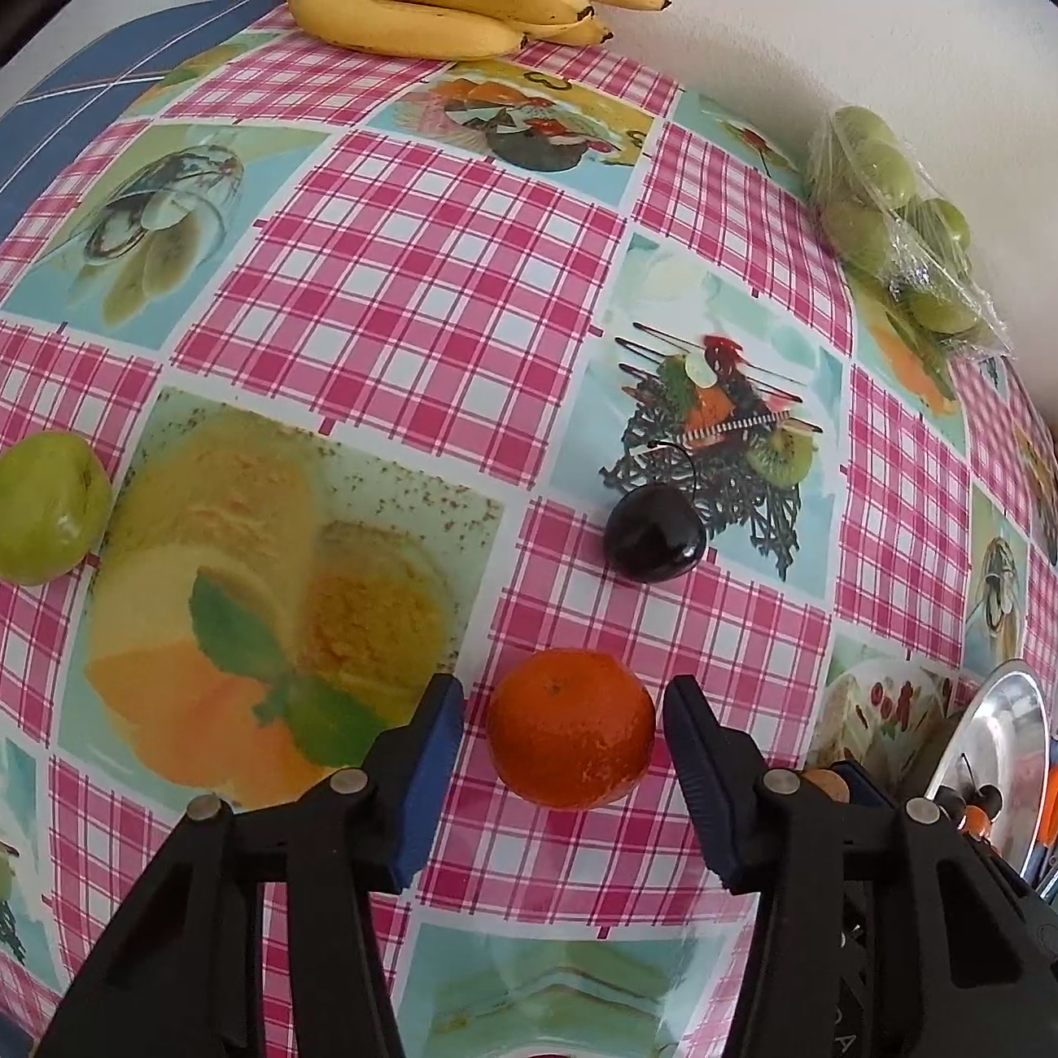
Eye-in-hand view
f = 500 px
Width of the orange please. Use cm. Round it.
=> About 4 centimetres.
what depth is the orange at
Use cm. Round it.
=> About 10 centimetres.
